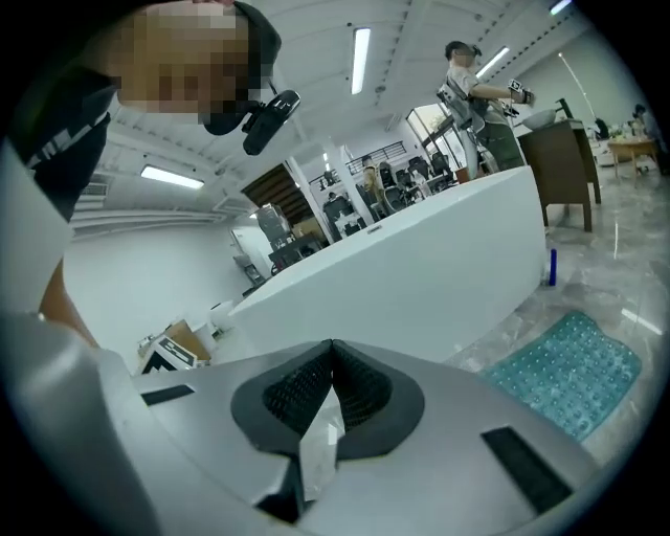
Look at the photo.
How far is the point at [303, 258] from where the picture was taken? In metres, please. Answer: 3.270
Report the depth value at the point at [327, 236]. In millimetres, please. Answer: 3523
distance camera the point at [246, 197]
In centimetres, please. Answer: 375.5
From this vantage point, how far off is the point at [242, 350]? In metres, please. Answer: 1.656
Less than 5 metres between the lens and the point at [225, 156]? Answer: yes
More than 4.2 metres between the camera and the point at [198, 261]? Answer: no
